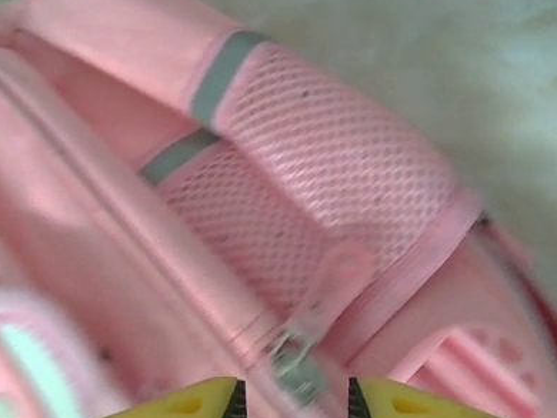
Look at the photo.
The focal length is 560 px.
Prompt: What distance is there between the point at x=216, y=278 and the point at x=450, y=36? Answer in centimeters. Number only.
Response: 12.3

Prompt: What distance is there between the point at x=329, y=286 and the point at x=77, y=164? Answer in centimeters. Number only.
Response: 8.1

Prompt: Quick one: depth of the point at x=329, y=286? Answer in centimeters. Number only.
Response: 14.2

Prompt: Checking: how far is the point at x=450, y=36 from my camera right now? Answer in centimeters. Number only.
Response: 19.8

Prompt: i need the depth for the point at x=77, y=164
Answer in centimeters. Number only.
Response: 16.5

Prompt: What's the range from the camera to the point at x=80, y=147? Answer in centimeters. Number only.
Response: 16.5

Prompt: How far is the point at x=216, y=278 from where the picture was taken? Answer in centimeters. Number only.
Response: 14.6

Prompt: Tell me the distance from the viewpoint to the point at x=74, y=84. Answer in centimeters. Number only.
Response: 18.6

